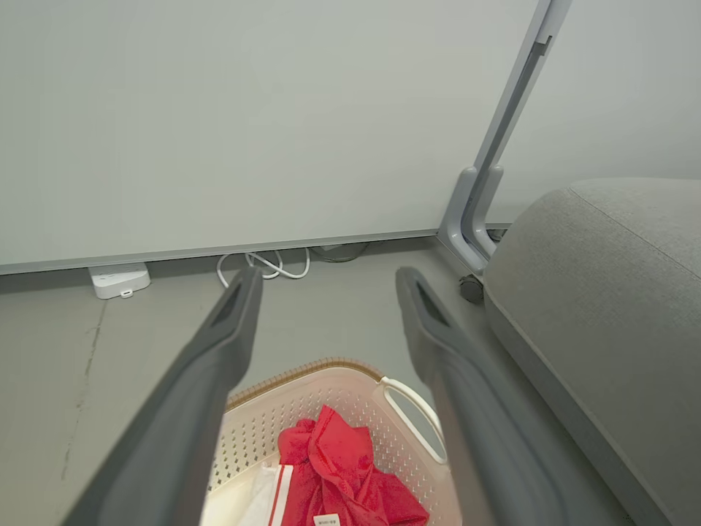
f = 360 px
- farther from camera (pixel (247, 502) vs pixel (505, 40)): pixel (505, 40)
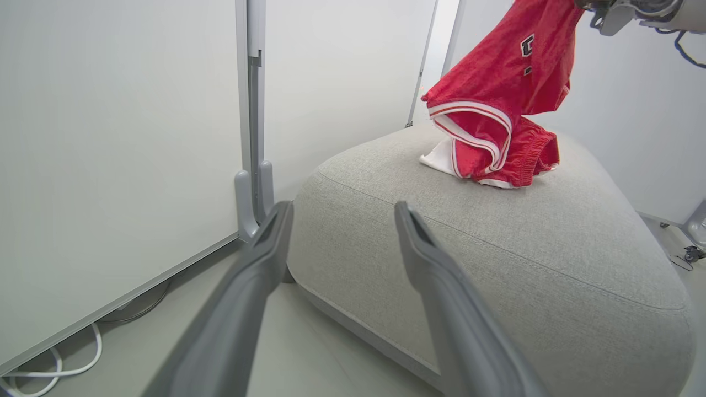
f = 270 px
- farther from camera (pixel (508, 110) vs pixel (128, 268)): pixel (128, 268)
